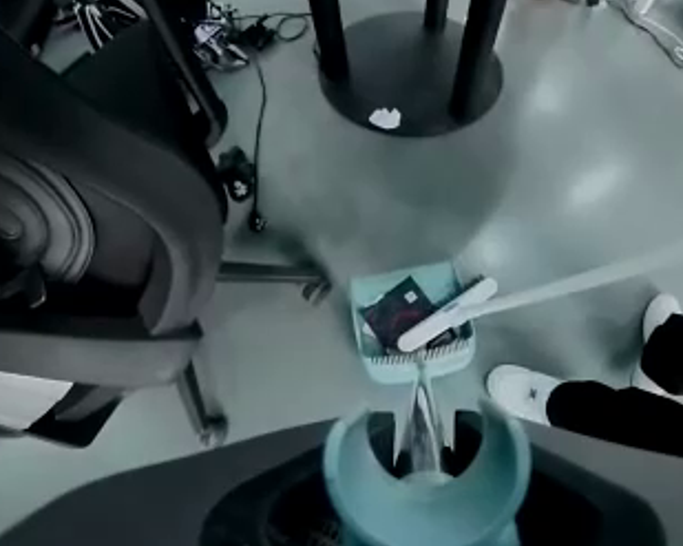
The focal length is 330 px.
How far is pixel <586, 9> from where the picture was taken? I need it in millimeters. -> 900
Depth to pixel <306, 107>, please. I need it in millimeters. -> 937
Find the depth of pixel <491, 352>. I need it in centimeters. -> 68.3
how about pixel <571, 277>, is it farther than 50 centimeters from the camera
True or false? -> true
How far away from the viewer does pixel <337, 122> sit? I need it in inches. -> 35.6
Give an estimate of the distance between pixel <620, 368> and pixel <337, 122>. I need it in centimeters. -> 99.5
